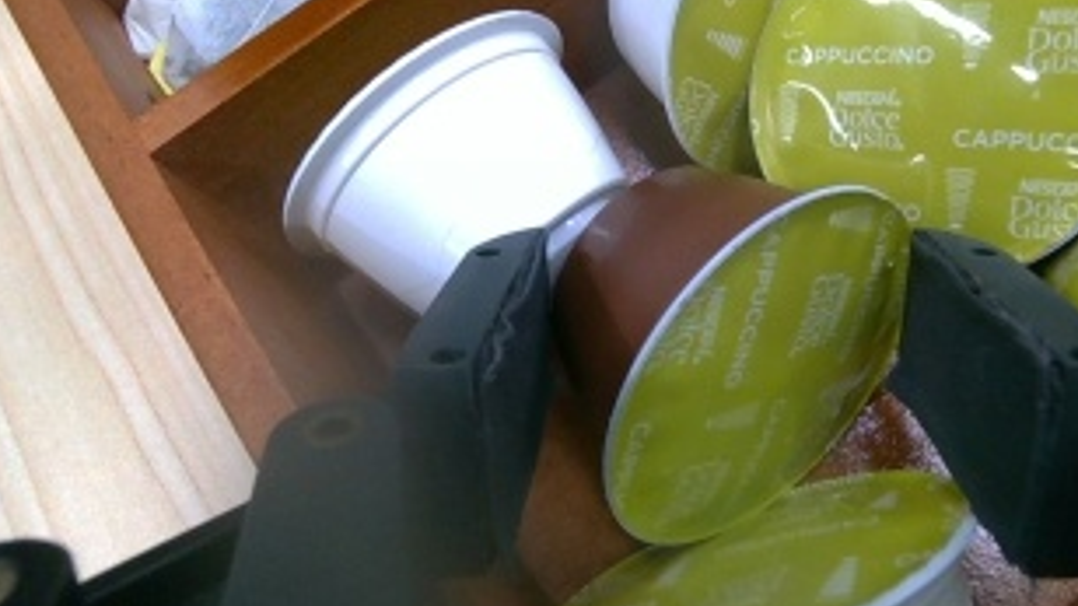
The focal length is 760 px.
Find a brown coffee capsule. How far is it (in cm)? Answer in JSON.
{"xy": [743, 348], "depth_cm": 7.9}
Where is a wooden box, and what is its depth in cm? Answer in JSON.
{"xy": [110, 106], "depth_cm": 10.7}
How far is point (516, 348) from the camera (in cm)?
7.7
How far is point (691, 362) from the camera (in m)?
0.076
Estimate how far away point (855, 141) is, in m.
0.109
